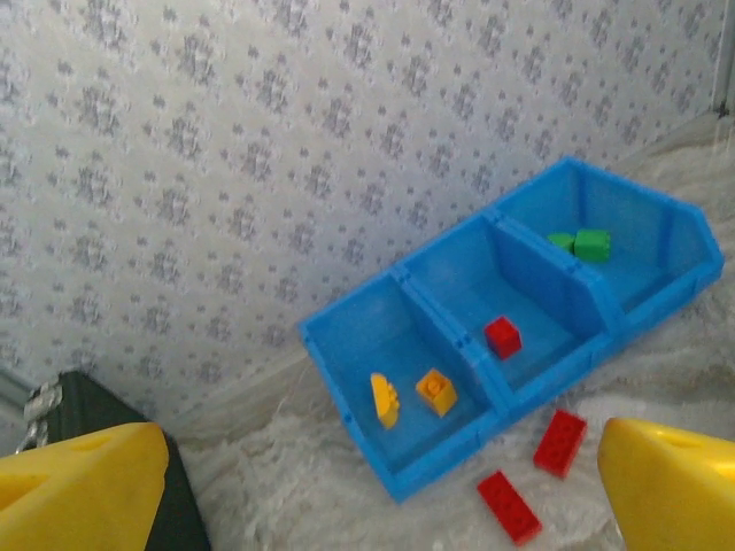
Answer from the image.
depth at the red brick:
56.3 centimeters.
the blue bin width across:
25.2 centimeters.
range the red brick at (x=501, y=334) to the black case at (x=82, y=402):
49.1 centimeters.
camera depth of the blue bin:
49.8 centimeters.
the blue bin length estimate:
46.6 centimeters.
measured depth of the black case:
49.1 centimeters.
